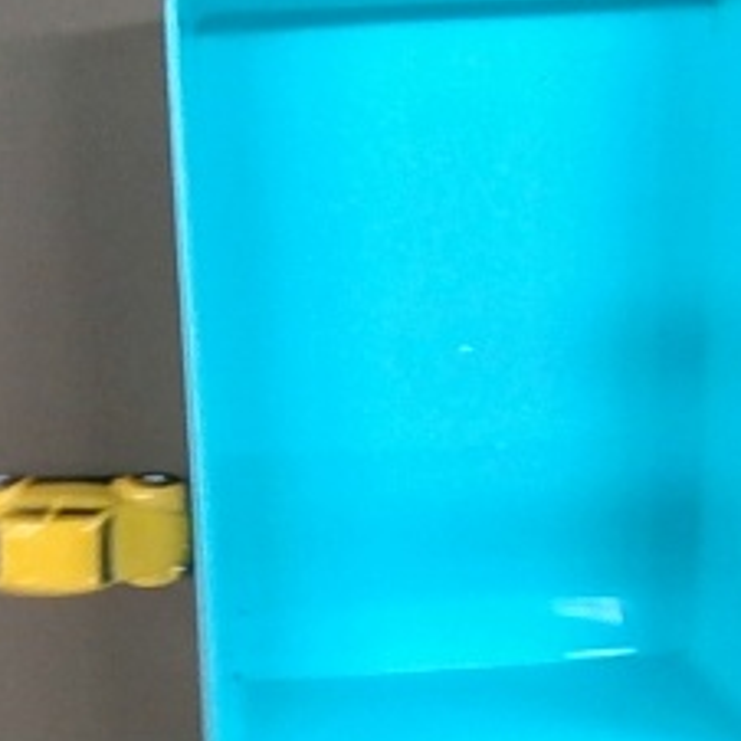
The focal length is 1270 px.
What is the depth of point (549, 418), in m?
0.553
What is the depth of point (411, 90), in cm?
52.2
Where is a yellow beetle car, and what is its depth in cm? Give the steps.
Location: (14, 536)
Edge pixels: (62, 480), (62, 595)
Size in pixels = 595 - 480 = 115 px
Real size ~ 4.8 cm
Depth = focal length * real size / size in pixels = 1270 * 4.8 / 115 = 53.0 cm
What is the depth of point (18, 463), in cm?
55.3
